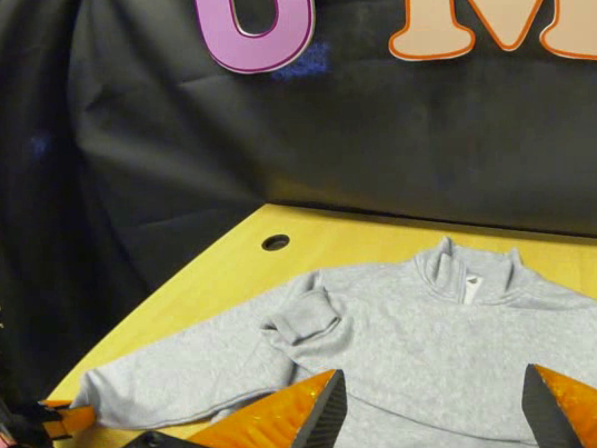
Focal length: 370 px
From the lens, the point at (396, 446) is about 25.8 centimetres away.
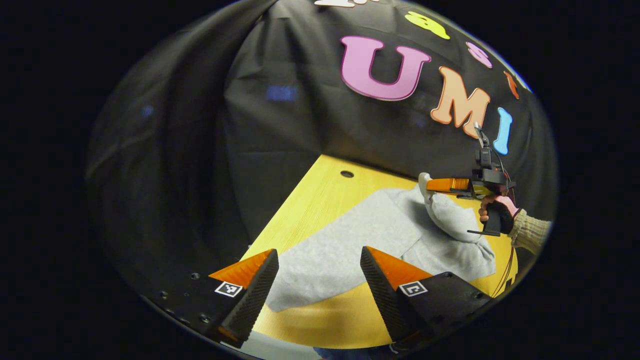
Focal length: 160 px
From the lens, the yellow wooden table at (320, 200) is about 42.2 centimetres away.
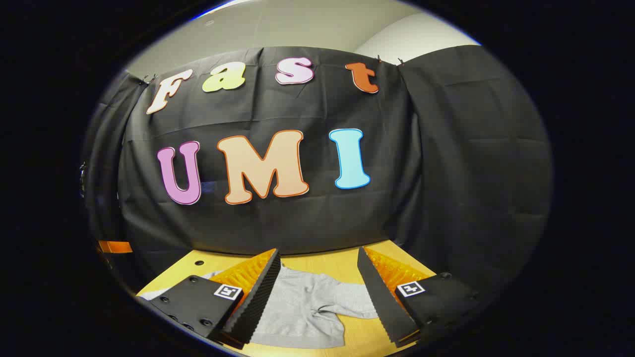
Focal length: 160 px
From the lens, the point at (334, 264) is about 58.9 centimetres away.
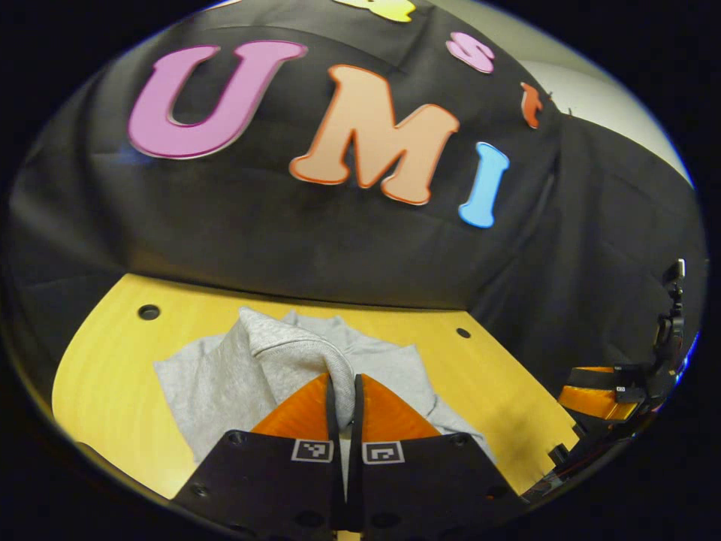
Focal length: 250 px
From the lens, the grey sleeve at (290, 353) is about 14.3 centimetres away.
